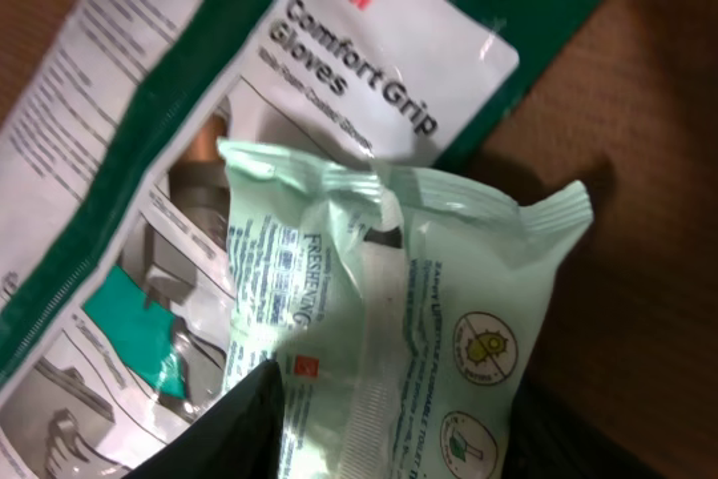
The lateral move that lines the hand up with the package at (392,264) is 0.3 cm right.
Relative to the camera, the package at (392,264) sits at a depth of 8.3 cm.
